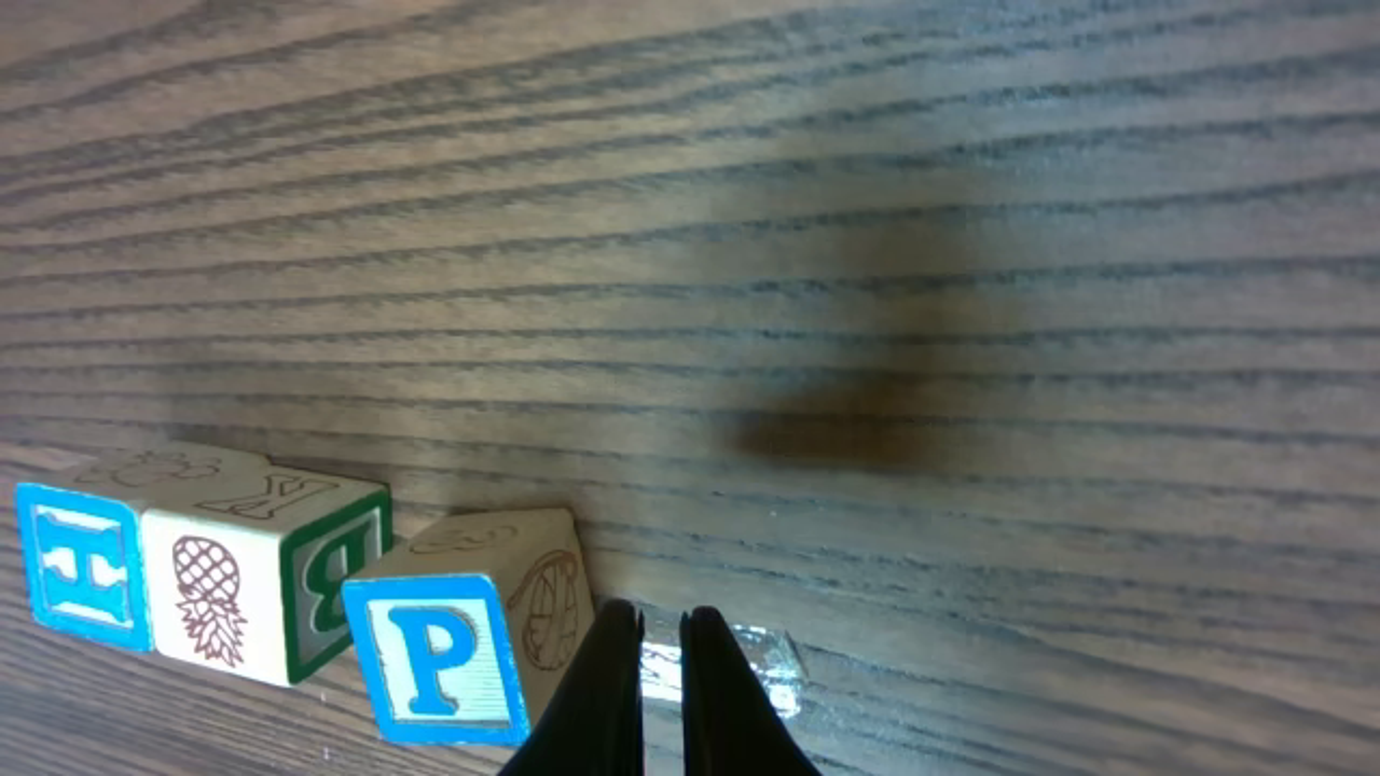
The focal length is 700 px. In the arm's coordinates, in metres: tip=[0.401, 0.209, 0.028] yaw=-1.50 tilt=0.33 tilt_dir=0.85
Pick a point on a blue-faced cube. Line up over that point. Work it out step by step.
Blue-faced cube: pixel (471, 606)
Going straight down, the gripper lands at: (728, 538)
Error right in the picture ≈ -0.036 m
Error up in the picture ≈ -0.003 m
Picture right, in the arm's axes = (cos(yaw), sin(yaw)) = (cos(-1.50), sin(-1.50)) = (0.071, -0.997)
Picture up, in the arm's axes = (-sin(yaw), cos(yaw)) = (0.997, 0.071)
Move = error right × picture right + error up × picture up = -0.036 × (0.071, -0.997) + (-0.003) × (0.997, 0.071) = (-0.006, 0.036) m
Target = tip + move = (0.401, 0.209) + (-0.006, 0.036) = (0.395, 0.245) m
Distance to move = √((-0.006)² + 0.036²) = 0.036 m
Lined up to begin with (within 0.02 m)? 0.036 ≥ 0.02, so no
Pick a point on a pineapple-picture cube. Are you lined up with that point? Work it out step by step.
Pineapple-picture cube: pixel (255, 546)
Going straight down, the gripper lands at: (728, 538)
Error right in the picture ≈ -0.078 m
Error up in the picture ≈ 0.002 m
Picture right, in the arm's axes = (cos(yaw), sin(yaw)) = (cos(-1.50), sin(-1.50)) = (0.071, -0.997)
Picture up, in the arm's axes = (-sin(yaw), cos(yaw)) = (0.997, 0.071)
Move = error right × picture right + error up × picture up = -0.078 × (0.071, -0.997) + 0.002 × (0.997, 0.071) = (-0.004, 0.078) m
Target = tip + move = (0.401, 0.209) + (-0.004, 0.078) = (0.397, 0.287) m
Distance to move = √((-0.004)² + 0.078²) = 0.078 m
Lined up (within 0.02 m)? 0.078 ≥ 0.02, so no
